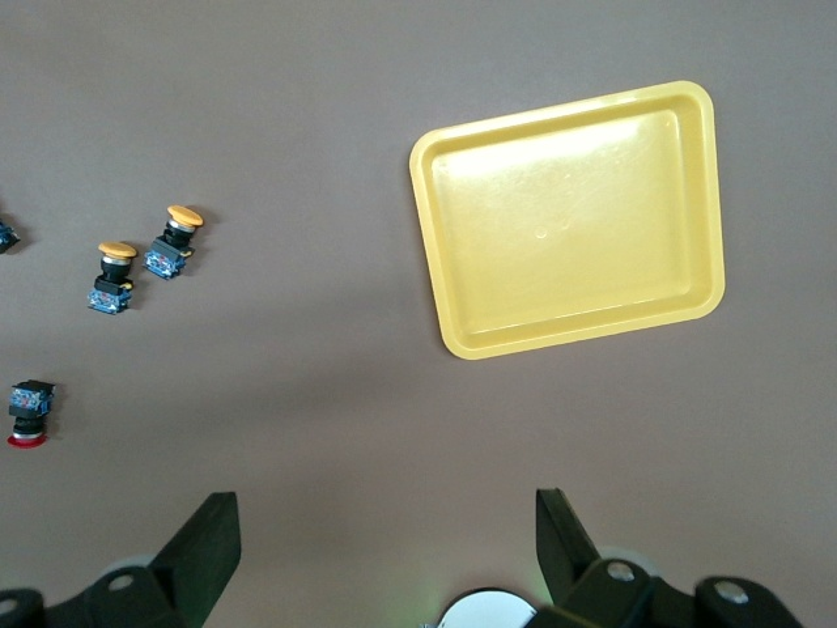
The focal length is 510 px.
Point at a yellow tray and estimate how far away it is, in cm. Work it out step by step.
Pixel: (570, 216)
Edges: (425, 249), (718, 193)
Size in the image = √((718 − 425)² + (249 − 193)²) = 298 px
Actual size ≈ 33.4 cm
Depth = focal length × actual size ÷ size in the image = 510 × 33.4 ÷ 298 = 57.2 cm
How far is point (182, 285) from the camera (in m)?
0.613
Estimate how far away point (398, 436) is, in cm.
65.3
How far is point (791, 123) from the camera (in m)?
0.566
